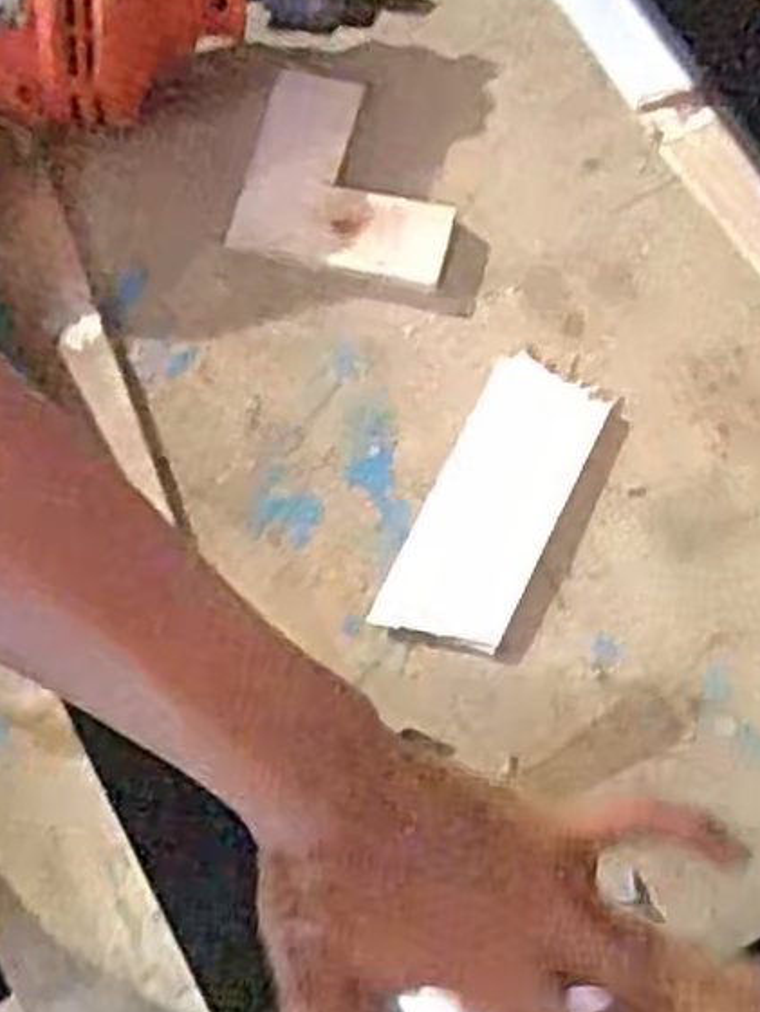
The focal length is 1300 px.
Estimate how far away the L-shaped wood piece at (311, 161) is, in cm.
55.5
